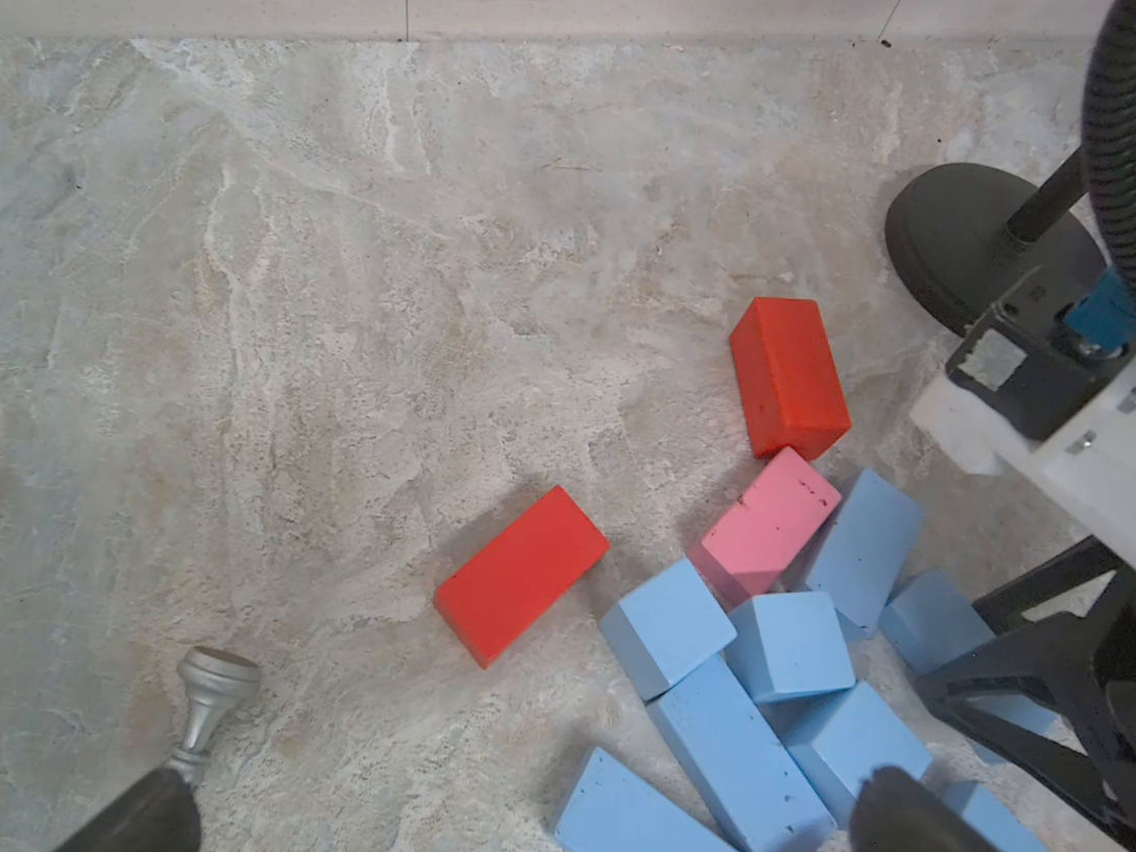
Question: Camera-to-red block at (504, 590) range?
(A) 0.463 m (B) 0.927 m (C) 0.232 m
Answer: (C) 0.232 m

Question: I'm wondering whether the red block at (504, 590) is less wide than 0.01 m.
(A) No (B) Yes
Answer: (A) No

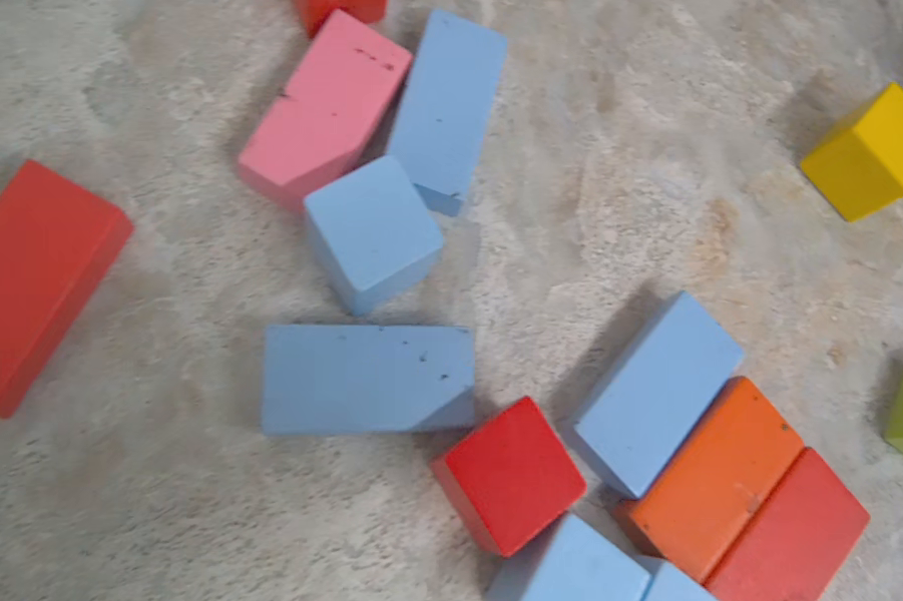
Question: Camera-to-light blue block at (343, 377) range?
(A) 0.102 m (B) 0.186 m (C) 0.338 m
Answer: (B) 0.186 m

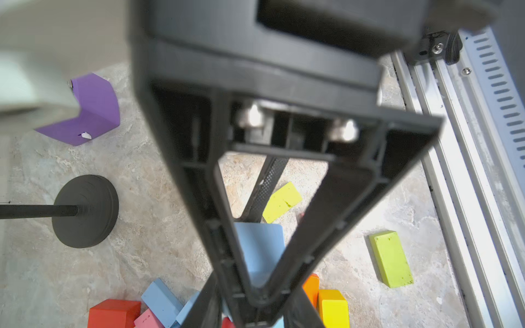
Question: Camera-to-yellow cube at (332, 303) range?
(A) 0.110 m (B) 0.218 m
Answer: (B) 0.218 m

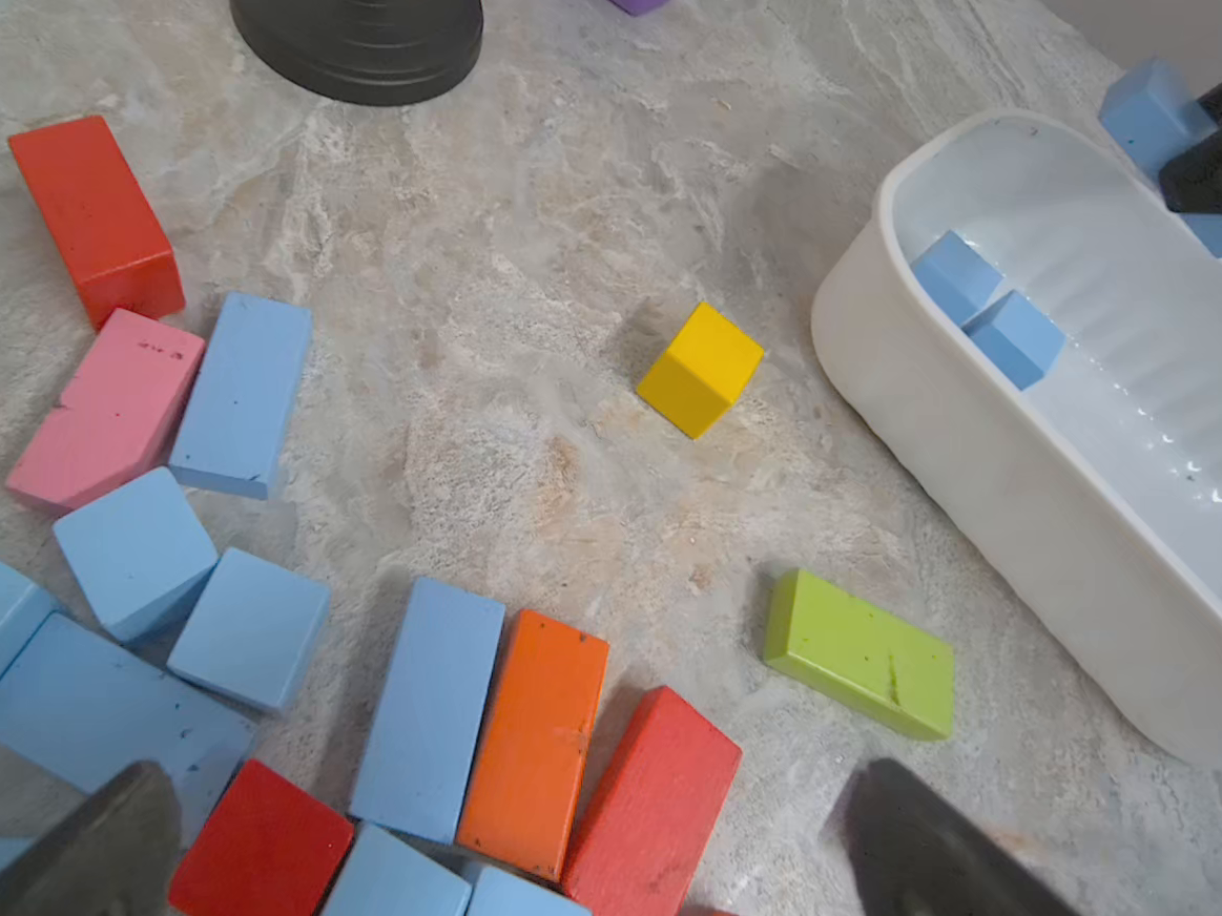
Question: Camera-to-green brick at (864, 657) range?
(A) 0.939 m (B) 0.582 m (C) 0.224 m (D) 0.361 m
Answer: (C) 0.224 m

